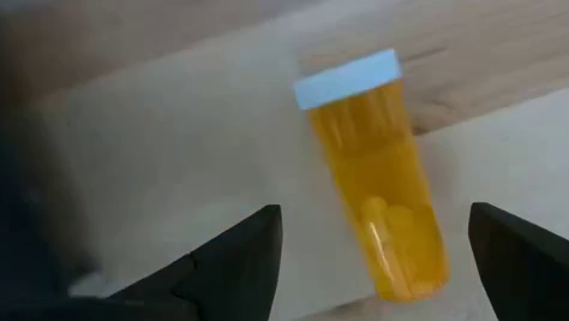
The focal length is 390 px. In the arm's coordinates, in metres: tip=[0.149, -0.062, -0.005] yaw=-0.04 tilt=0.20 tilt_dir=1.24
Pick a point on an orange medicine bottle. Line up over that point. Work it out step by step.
Orange medicine bottle: at (379, 174)
Where the gripper would land: (375, 221)
Gap right in the image ~ 0.001 m
Gap up in the image ~ 0.014 m
Image right, in the arm's axes = (cos(yaw), sin(yaw)) = (cos(-0.04), sin(-0.04)) = (0.999, -0.040)
Image up, in the arm's axes = (-sin(yaw), cos(yaw)) = (0.040, 0.999)
Move = gap right * image right + gap up * image up = 0.001 * (0.999, -0.040) + 0.014 * (0.040, 0.999) = (0.002, 0.014) m
New position = tip + move = (0.149, -0.062) + (0.002, 0.014) = (0.151, -0.048) m
Length of the move = sqrt(0.002**2 + 0.014**2) = 0.014 m
Lined up already (within 0.02 m)? 0.014 < 0.02, so yes
